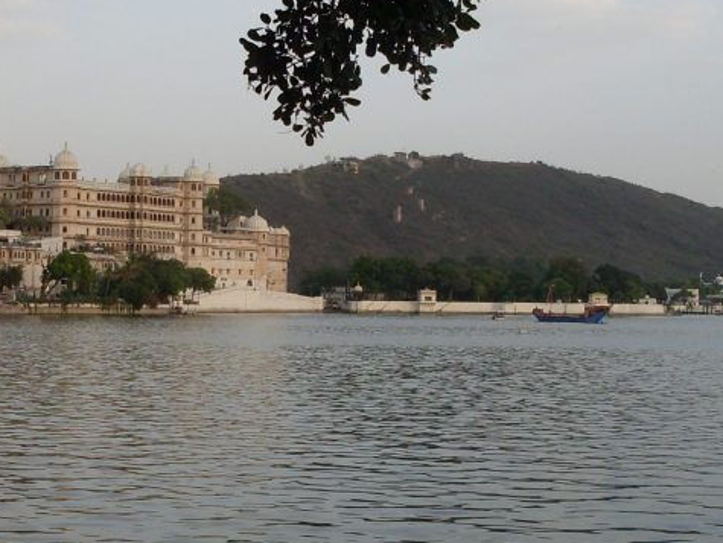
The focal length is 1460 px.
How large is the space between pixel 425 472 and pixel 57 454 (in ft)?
15.2

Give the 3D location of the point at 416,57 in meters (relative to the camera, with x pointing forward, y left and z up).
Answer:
(5.49, -0.20, 0.80)

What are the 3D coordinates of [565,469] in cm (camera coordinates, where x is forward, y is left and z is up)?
(1807, -251, -244)

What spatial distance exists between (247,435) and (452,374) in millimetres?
19301

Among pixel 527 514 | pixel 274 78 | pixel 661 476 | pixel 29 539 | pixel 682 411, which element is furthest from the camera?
pixel 682 411

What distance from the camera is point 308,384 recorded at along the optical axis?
3570 centimetres

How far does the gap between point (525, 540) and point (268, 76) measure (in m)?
7.98

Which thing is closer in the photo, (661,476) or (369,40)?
(369,40)

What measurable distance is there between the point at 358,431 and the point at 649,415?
22.4ft

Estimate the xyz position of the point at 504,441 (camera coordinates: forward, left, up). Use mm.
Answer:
(21539, -2099, -2509)

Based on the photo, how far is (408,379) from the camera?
124ft

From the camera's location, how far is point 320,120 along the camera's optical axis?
5.44 meters

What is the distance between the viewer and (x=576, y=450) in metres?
20.4

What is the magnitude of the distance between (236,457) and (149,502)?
4602 mm

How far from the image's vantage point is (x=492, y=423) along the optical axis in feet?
81.2

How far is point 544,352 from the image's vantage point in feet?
198

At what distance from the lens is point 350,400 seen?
3009 cm

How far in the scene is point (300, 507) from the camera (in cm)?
1426

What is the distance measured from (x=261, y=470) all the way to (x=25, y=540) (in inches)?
232

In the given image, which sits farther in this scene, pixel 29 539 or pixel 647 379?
pixel 647 379

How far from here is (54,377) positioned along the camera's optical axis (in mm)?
34597

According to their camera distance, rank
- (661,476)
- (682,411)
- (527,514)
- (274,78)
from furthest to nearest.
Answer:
(682,411)
(661,476)
(527,514)
(274,78)
